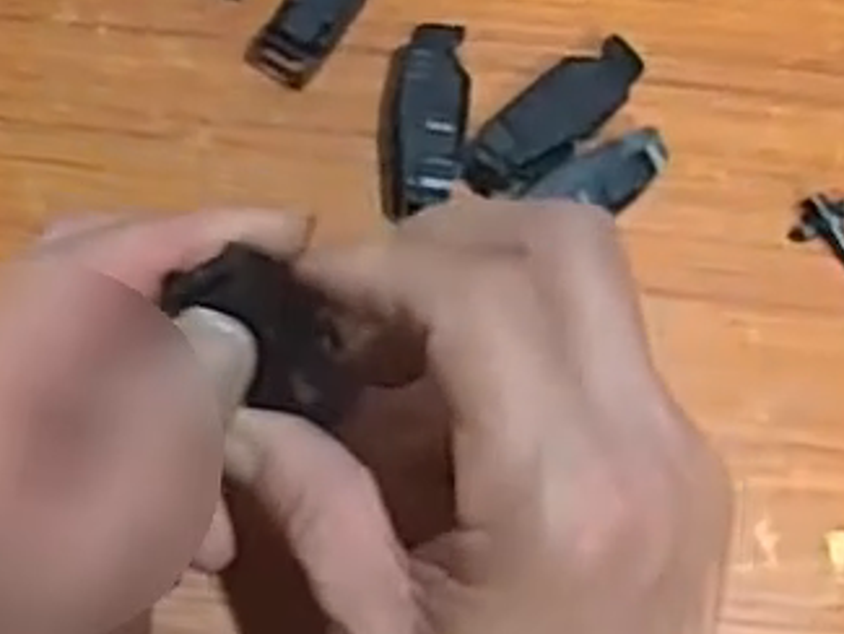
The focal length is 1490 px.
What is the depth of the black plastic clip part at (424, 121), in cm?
37.7
